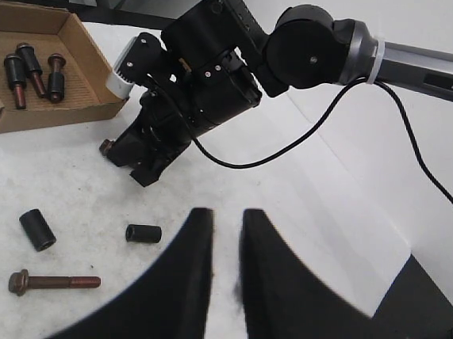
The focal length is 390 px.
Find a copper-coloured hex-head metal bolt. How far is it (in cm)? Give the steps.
Location: (25, 50)
Edge pixels: (20, 43), (46, 93)
Span in pixels = √((46 − 20)² + (93 − 43)²) = 56 px
Actual span ≈ 7.0 cm
Depth = focal length × actual span ÷ span in pixels = 390 × 7.0 ÷ 56 = 48.8 cm
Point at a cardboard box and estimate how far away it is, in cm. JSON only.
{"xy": [0, 24], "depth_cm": 47.2}
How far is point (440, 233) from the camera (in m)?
0.737
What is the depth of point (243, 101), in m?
0.369
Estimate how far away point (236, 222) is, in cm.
51.9
